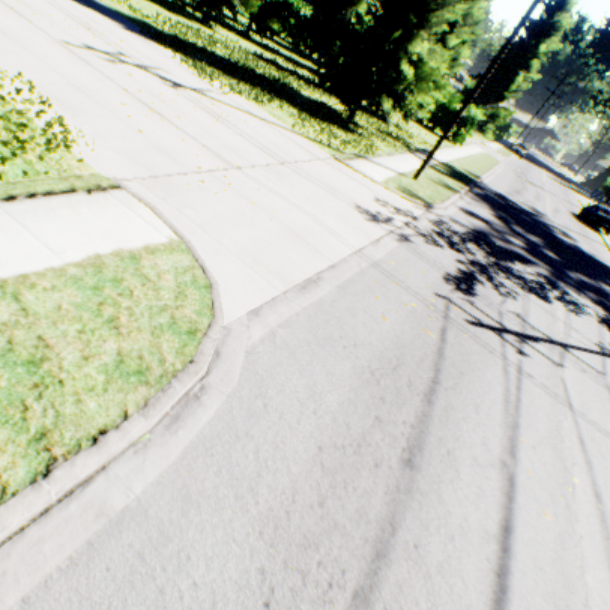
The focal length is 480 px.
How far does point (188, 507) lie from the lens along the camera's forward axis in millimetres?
3752

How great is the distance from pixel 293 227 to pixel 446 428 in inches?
184

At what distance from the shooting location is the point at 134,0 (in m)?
21.5

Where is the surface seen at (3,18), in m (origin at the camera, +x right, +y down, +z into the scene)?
(-7.14, -6.76, 10.75)

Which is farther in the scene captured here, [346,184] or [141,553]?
[346,184]

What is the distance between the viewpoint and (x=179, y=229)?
7055 mm

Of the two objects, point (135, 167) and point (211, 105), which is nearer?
point (135, 167)

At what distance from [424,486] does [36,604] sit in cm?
400

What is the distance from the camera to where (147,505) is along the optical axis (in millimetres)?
3577

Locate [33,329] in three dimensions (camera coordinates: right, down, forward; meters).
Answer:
(-2.49, 0.23, 4.13)

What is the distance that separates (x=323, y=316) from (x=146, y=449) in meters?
3.86

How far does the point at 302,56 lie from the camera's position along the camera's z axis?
128 ft

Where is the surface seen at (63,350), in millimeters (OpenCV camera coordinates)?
(-2202, 416, 4133)

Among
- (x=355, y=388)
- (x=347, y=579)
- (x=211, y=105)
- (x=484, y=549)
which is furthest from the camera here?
(x=211, y=105)

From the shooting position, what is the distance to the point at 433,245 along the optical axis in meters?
13.4

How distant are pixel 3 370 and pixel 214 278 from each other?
311 cm

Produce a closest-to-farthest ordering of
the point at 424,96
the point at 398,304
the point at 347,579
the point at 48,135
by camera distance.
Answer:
the point at 347,579 → the point at 48,135 → the point at 398,304 → the point at 424,96

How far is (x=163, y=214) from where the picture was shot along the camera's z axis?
7061 mm

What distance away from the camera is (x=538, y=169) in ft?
240

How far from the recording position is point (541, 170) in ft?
242

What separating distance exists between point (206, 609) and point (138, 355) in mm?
2313

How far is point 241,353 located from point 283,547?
2.25 metres

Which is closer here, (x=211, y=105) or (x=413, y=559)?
(x=413, y=559)
